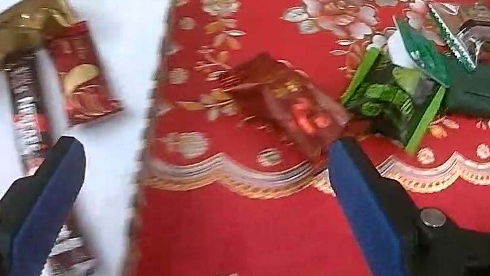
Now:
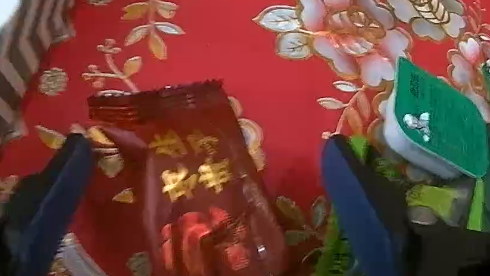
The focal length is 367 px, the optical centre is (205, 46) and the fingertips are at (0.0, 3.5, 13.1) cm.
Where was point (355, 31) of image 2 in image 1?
[340, 12]
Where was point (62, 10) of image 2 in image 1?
[169, 35]
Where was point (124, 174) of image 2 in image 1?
[241, 111]
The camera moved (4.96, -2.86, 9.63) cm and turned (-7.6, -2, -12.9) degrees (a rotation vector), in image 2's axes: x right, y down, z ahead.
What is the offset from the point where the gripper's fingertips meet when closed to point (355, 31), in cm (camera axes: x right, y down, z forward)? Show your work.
Match in image 1: (340, 12)
Lens distortion: small
Without the rotation = (340, 12) rotated by (7.6, 2, 12.9) degrees = (367, -5)
Parallax in y = -5 − 31 = -36 px
Pixels from centre = -5 − 46 = -51 px
Depth = (focal length × move down − pixels from centre × move ahead) ÷ parallax = (367 × (-2.86) − (-51) × 9.63) ÷ (-36) = (-1049.62 − (-491.13)) ÷ (-36) = -558.49 ÷ (-36) = 15.5 cm
Right of the camera ≈ 6.7 cm
Down from the camera ≈ -0.6 cm
From the fingertips = (right, down, depth) − fingertips = (6.7, -0.6, 15.5) − (0.0, 3.5, 13.1) = (6.7, -4.1, 2.4) cm
Is that point where the fingertips would close? no
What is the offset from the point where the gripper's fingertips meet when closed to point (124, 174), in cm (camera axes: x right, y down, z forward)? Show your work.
Match in image 1: (241, 111)
Lens distortion: small
Without the rotation = (241, 111) rotated by (7.6, 2, 12.9) degrees = (243, 70)
Parallax in x = 243 − 124 = 119 px
Pixels from centre = 243 − 205 = 38 px
Depth = (focal length × move right − pixels from centre × move ahead) ÷ parallax = (367 × 4.96 − 38 × 9.63) ÷ 119 = (1820.32 − 365.94) ÷ 119 = 1454.38 ÷ 119 = 12.2 cm
Right of the camera ≈ -2.8 cm
Down from the camera ≈ 4.5 cm
From the fingertips = (right, down, depth) − fingertips = (-2.8, 4.5, 12.2) − (0.0, 3.5, 13.1) = (-2.8, 1.0, -0.9) cm
Is that point where the fingertips would close? maybe
